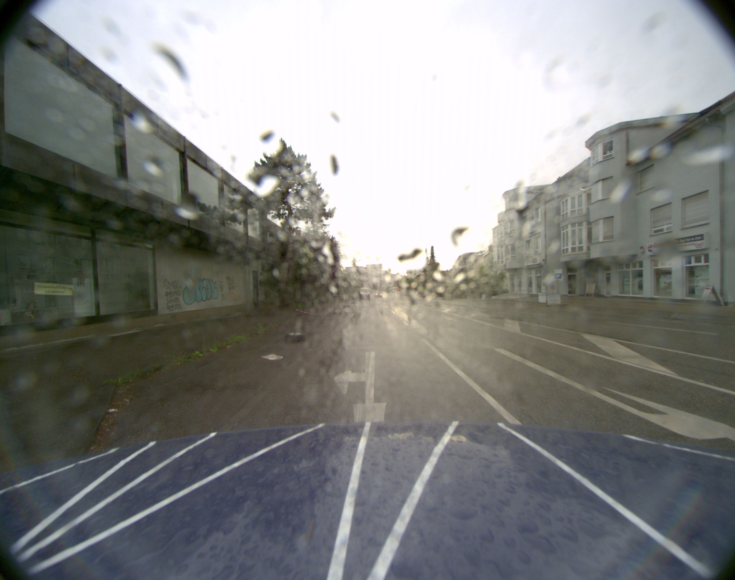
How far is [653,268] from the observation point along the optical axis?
1660cm

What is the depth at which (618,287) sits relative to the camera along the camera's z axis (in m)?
19.6

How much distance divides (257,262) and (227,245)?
6.02m

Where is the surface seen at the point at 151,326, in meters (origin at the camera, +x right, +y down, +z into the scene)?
(-8.17, 1.26, 9.71)

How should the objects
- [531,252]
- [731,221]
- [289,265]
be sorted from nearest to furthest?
1. [731,221]
2. [289,265]
3. [531,252]

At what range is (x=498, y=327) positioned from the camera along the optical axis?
1030cm

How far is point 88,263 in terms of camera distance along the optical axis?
25.0 ft

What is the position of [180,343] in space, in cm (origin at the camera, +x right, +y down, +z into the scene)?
(-566, 150, 775)

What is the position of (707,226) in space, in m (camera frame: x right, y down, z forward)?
(17.42, -3.40, 13.30)

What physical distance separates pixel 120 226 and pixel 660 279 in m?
27.3

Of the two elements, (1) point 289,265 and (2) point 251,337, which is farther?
(1) point 289,265

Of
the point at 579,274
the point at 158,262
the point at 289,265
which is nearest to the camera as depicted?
the point at 158,262

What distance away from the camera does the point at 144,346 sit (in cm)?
719

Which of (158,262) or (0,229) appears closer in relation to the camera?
(0,229)

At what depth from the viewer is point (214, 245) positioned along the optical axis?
1193cm

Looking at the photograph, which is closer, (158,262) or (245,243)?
(158,262)

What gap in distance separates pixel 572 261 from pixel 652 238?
563 cm

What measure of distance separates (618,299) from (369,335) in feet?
67.6

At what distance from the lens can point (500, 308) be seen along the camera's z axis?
19.1m

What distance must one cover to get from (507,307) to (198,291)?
20.2m

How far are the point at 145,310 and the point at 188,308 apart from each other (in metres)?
1.54

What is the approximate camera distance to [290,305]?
63.1ft

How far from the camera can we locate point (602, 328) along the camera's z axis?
9.39 meters
